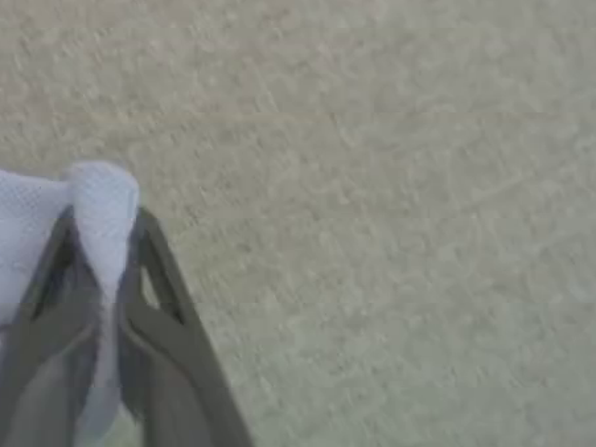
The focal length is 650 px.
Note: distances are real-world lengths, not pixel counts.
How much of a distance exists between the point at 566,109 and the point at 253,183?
6.8 cm

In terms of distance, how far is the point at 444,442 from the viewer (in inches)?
5.35

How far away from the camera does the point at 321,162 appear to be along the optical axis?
12.9cm

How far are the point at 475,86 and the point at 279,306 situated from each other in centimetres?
5.9

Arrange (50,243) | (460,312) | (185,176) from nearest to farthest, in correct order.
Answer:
(50,243) → (185,176) → (460,312)

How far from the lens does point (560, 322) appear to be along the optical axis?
14.7cm

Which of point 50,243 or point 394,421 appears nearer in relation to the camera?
point 50,243

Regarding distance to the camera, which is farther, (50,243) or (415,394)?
(415,394)

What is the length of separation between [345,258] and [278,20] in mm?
46

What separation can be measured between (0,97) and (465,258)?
3.60 inches

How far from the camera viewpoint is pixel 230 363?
12.0cm

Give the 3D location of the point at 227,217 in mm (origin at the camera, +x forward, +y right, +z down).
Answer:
(121, -12, -1)

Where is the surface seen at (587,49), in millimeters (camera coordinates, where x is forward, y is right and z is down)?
(155, 57, -36)

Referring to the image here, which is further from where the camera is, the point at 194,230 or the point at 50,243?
the point at 194,230

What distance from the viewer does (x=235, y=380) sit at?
4.73 inches

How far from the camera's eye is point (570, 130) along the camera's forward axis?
151 millimetres

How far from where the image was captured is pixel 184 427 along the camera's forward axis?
6.8 cm

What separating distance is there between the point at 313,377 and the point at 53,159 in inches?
2.38

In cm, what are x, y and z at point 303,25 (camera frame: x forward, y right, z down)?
(12.9, 0.1, -3.8)

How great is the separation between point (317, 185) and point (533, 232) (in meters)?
0.04

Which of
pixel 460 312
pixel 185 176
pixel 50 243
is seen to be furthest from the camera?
pixel 460 312

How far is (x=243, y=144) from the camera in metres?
0.12

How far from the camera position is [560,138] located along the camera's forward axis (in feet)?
0.49
